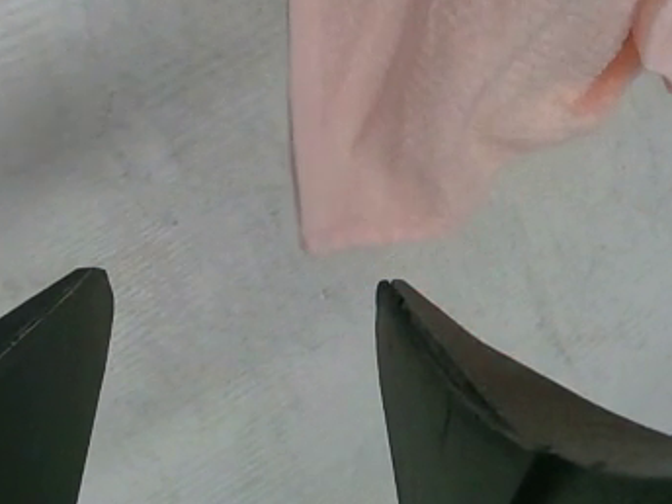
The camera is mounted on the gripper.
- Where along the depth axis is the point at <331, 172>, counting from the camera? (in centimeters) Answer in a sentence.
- The camera sees the point at <331, 172> at a depth of 31.3 cm.
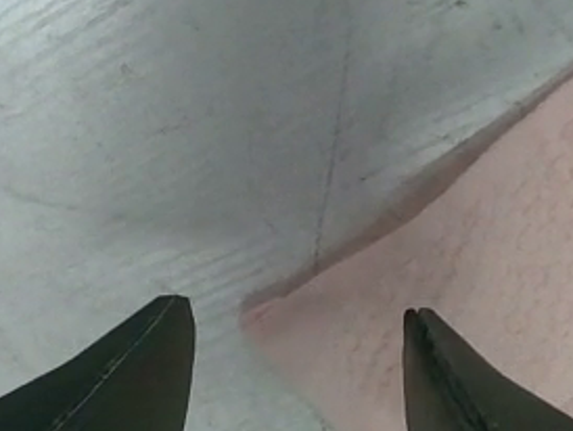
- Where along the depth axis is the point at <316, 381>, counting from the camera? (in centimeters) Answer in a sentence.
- The camera sees the point at <316, 381> at a depth of 18.5 cm.
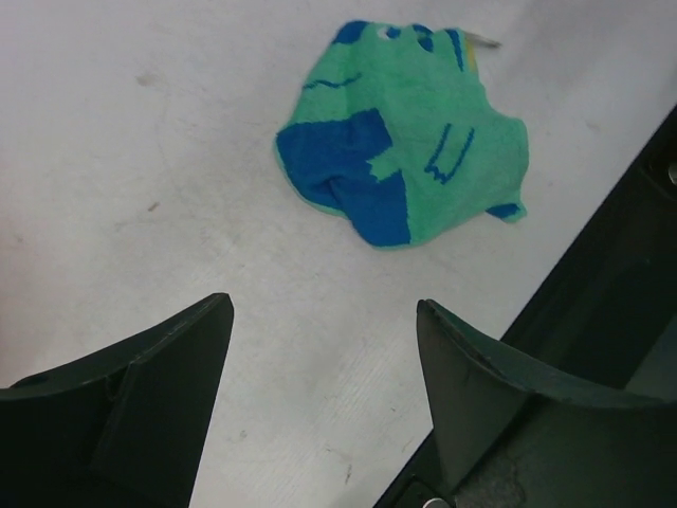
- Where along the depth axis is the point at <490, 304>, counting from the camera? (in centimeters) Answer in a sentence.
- The camera sees the point at <490, 304> at a depth of 42.5 cm.
